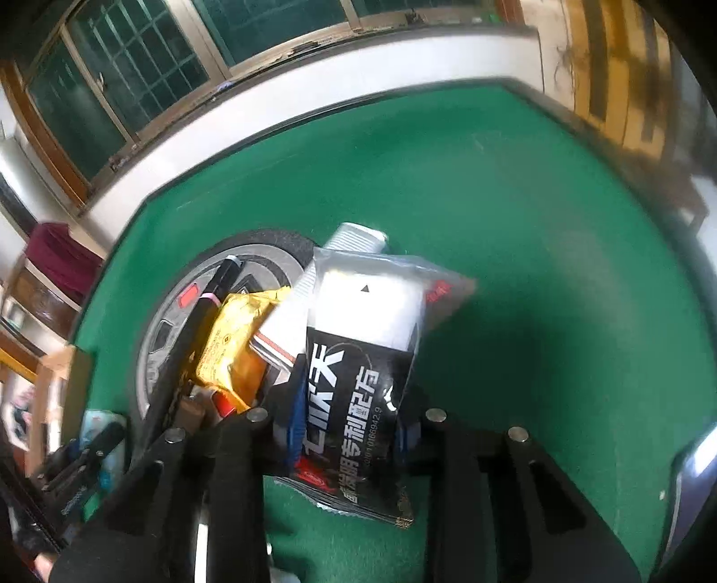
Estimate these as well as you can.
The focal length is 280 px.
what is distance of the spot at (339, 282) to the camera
100 mm
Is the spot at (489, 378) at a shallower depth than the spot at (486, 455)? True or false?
false
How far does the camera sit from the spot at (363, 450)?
87 mm
